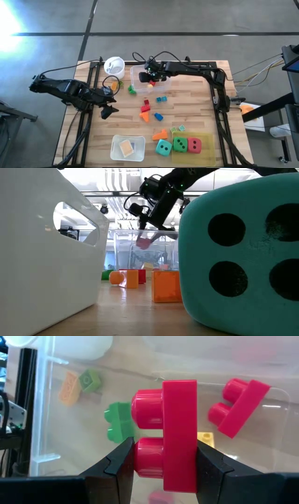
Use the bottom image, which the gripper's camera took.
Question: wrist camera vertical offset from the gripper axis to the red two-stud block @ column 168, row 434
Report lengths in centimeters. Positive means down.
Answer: -1.8

